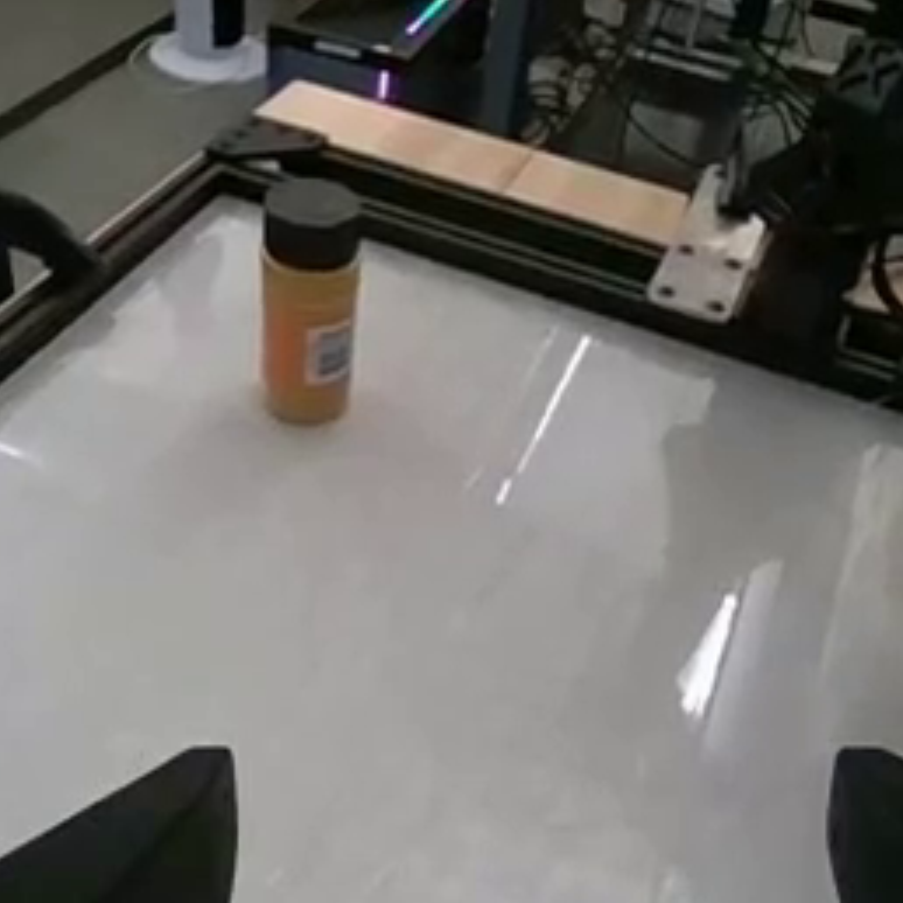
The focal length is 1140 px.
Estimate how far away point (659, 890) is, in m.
0.42
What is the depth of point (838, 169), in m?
0.58
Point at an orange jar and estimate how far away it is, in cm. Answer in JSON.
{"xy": [313, 211], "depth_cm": 51.4}
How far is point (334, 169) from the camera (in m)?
0.75
